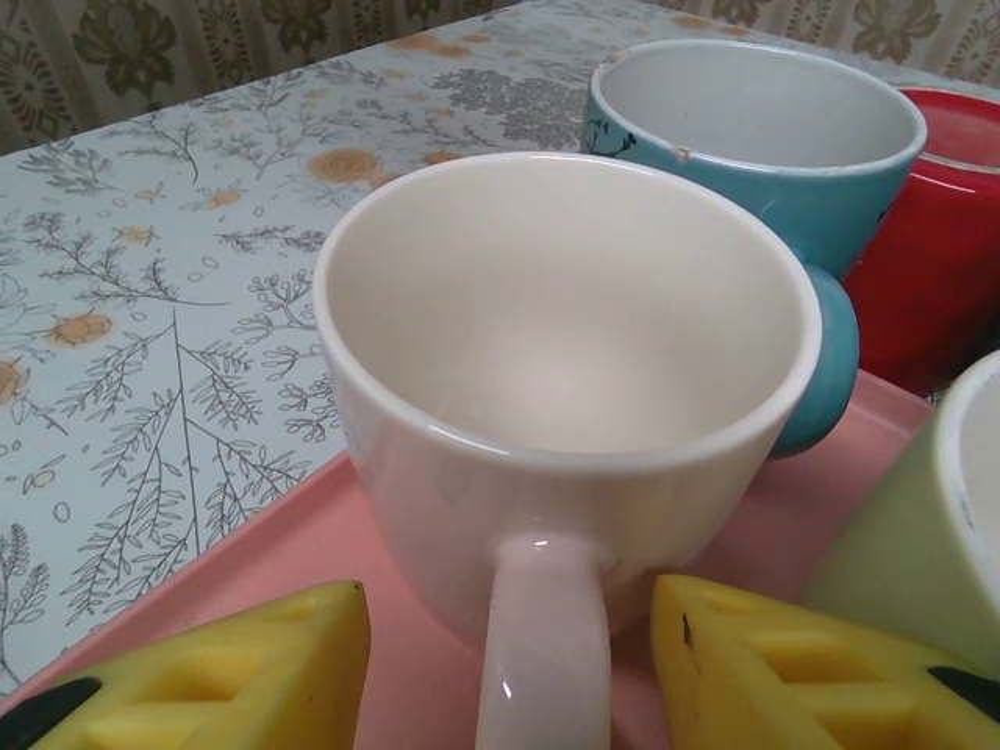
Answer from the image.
Q1. How would the gripper need to translate, in its own coordinates, for its tips to touch the cream mug near (563, 389) (mm)? Format: JSON Count left and up and forward as positive.
A1. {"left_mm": -13, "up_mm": 6, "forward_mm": 62}

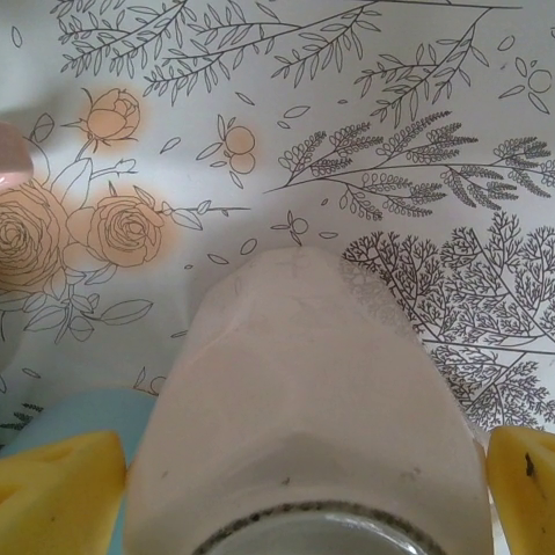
Q2. How would the gripper need to translate, in its own coordinates, for its tips to touch the cream mug near (297, 382) (mm)? Format: JSON Count left and up and forward as positive.
A2. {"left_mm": 2, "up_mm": 24, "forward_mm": -9}

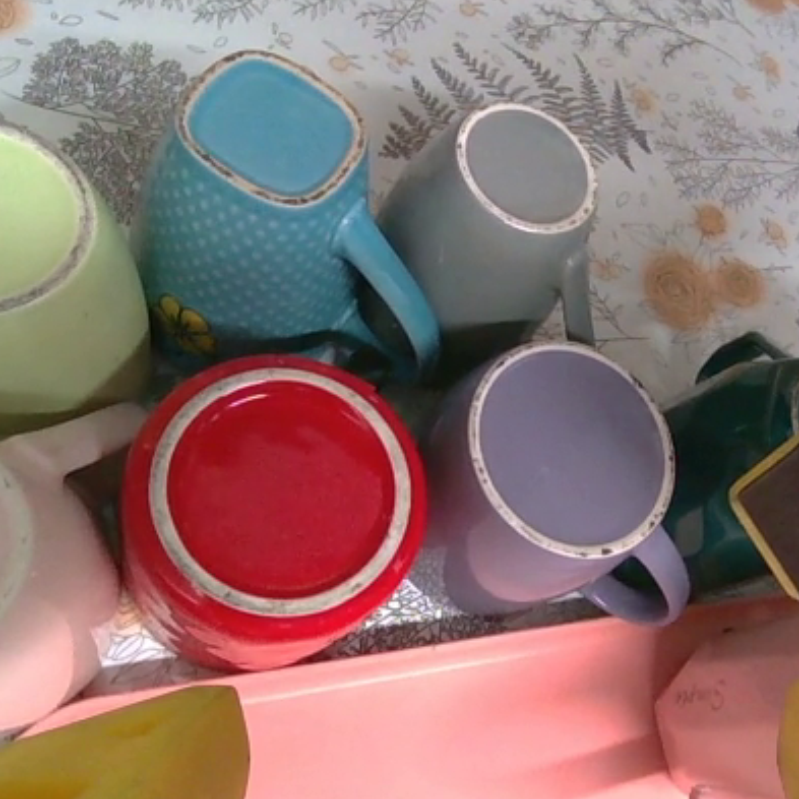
Q3. How would the gripper need to translate, in its own coordinates, for its tips to touch the pink tray near (454, 755) (mm)? Format: JSON Positive means left and up and forward.
A3. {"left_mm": 19, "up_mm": -161, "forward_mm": 137}

